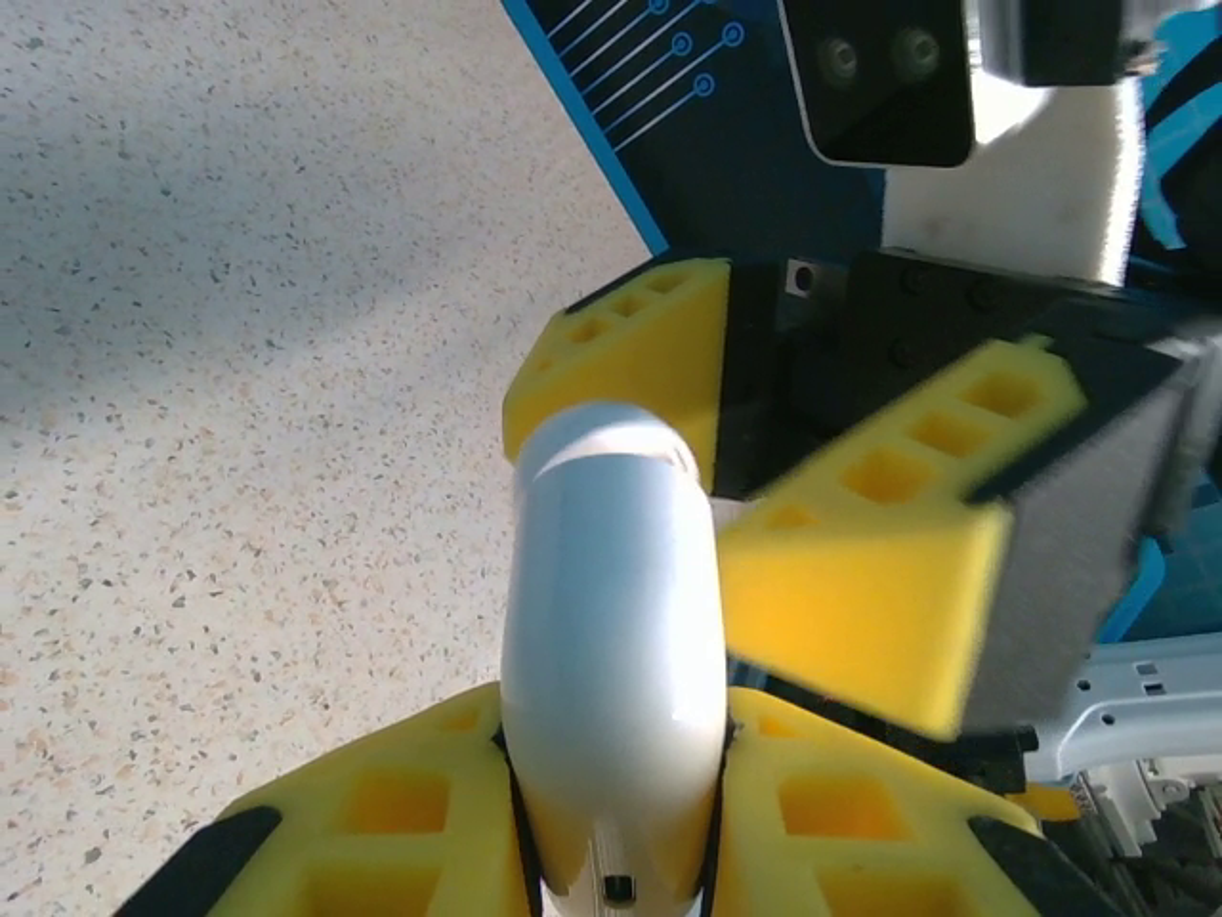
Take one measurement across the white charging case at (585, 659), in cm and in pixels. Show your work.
Actual span ~ 2.0 cm
Edge pixels: (503, 659), (726, 659)
Span in the image = 726 - 503 = 223 px
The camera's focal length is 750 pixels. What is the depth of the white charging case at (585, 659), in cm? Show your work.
Depth = focal length * actual span / span in the image = 750 * 2.0 / 223 = 6.7 cm
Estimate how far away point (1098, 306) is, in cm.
11.6
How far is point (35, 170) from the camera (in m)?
0.248
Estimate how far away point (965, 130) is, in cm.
13.4
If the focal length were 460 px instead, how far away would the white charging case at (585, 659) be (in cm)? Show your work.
Depth = focal length * actual span / span in the image = 460 * 2.0 / 223 = 4.1 cm
